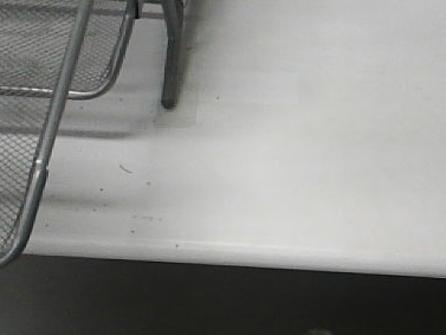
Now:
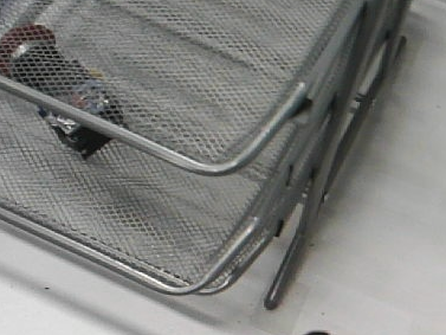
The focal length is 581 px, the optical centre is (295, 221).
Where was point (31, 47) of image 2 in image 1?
out of view
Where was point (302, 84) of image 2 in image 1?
out of view
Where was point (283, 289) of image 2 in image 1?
[175, 90]
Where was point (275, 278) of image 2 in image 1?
[163, 83]
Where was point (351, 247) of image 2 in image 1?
[226, 39]
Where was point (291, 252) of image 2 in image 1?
[170, 55]
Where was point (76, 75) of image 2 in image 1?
out of view
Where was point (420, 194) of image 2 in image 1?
out of view
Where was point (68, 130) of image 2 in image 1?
out of view
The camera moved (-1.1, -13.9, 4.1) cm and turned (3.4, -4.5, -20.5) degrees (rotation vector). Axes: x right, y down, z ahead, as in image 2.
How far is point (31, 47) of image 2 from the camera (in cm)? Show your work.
In image 1: out of view, so can't triangulate
Depth ≈ 31.7 cm
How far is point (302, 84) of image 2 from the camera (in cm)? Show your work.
In image 1: out of view, so can't triangulate
Depth ≈ 24.9 cm
